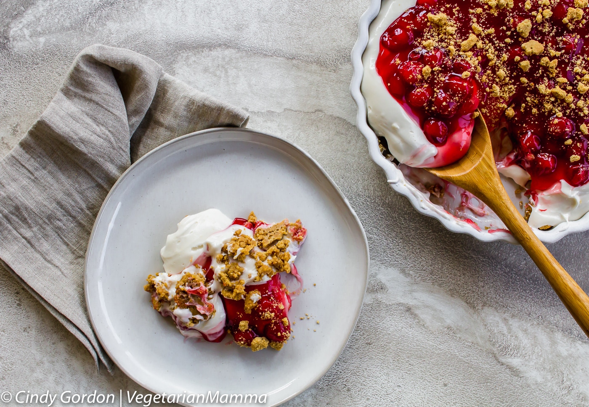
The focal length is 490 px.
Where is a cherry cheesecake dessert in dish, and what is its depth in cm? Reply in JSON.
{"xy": [229, 278], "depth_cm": 37.4}
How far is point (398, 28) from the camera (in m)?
0.36
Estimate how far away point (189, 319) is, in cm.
37.5
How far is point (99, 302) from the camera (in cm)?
39.4
